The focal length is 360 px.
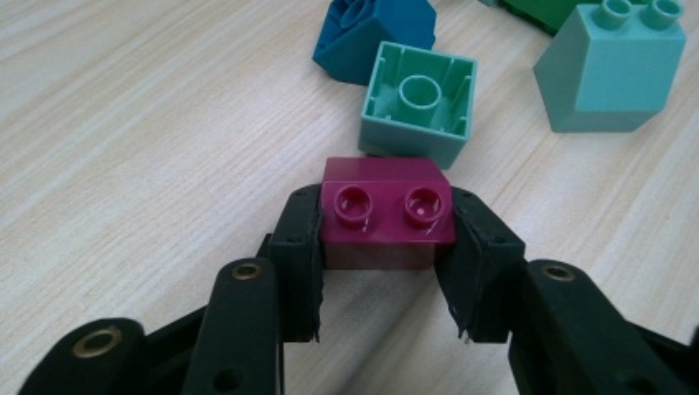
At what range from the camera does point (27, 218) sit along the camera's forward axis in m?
0.11

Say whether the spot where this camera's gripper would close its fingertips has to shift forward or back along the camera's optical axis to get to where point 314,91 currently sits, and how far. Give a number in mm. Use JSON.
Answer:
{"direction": "forward", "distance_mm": 23}

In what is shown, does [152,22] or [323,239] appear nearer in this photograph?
[323,239]

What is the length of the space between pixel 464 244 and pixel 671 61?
0.346 ft

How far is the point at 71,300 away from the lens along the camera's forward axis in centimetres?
10.4

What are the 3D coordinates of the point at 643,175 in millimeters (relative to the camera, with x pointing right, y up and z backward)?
(105, 8, -126)

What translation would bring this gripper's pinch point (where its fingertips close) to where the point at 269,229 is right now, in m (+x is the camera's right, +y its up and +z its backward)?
(-0.035, -0.003, -0.001)

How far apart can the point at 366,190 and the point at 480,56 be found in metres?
0.10

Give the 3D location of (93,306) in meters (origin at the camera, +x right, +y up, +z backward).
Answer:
(-0.075, -0.032, -0.104)

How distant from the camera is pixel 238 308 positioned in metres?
0.06

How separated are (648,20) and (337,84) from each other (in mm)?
105

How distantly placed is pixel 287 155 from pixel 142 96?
0.06 m

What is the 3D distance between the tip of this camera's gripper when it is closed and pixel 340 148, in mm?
31

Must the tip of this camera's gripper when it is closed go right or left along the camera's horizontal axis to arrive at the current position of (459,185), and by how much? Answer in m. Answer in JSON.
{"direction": "right", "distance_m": 0.028}

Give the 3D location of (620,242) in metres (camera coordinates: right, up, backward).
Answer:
(0.089, -0.015, -0.116)

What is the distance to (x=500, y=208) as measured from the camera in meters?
0.12

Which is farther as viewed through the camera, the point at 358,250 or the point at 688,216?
the point at 688,216

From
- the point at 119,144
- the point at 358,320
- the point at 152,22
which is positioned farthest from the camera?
the point at 152,22

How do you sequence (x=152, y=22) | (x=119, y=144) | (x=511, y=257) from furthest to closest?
(x=152, y=22) → (x=119, y=144) → (x=511, y=257)

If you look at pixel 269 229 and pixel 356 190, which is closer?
pixel 356 190

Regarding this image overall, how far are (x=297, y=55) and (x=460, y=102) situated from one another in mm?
71

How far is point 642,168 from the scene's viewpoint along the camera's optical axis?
12.7 centimetres

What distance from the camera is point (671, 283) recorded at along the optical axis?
0.11 m

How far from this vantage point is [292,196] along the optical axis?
9.0 cm

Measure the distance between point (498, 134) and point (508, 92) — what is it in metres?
0.02

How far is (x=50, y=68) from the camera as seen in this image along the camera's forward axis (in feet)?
0.45

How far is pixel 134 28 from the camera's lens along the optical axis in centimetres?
14.7
